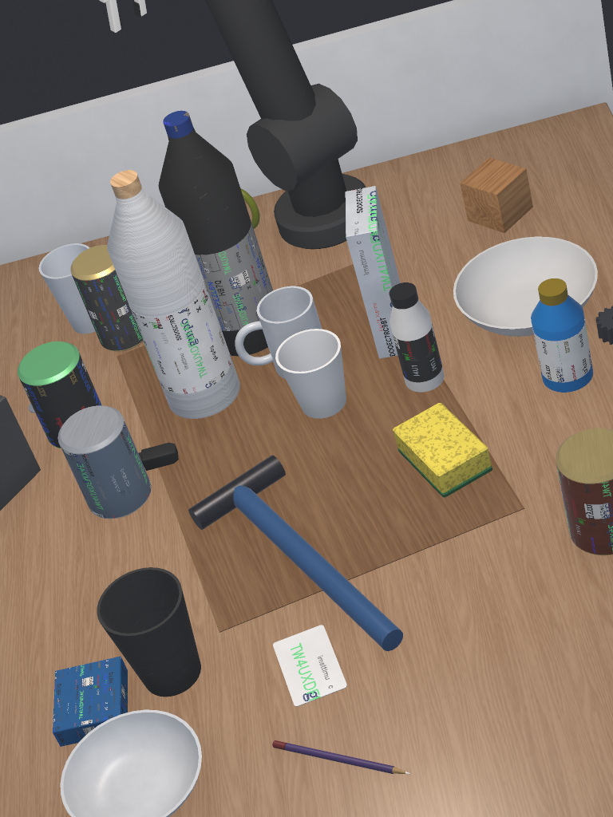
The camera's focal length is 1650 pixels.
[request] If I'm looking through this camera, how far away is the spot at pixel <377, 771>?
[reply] 1.49 metres
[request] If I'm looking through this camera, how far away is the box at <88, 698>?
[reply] 1.60 metres
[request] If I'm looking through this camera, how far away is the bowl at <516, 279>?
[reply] 1.95 metres
